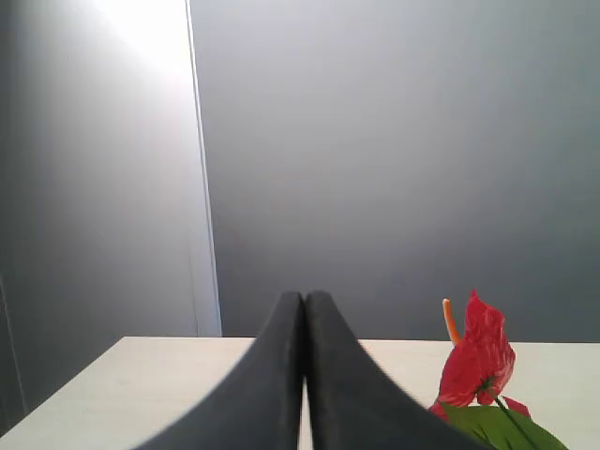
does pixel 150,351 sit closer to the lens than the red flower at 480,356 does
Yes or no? no
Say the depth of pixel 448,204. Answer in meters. 0.843 meters
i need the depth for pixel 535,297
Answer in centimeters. 88.8 centimeters
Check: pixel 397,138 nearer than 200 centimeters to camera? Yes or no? yes
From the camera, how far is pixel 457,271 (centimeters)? 88.9 centimeters
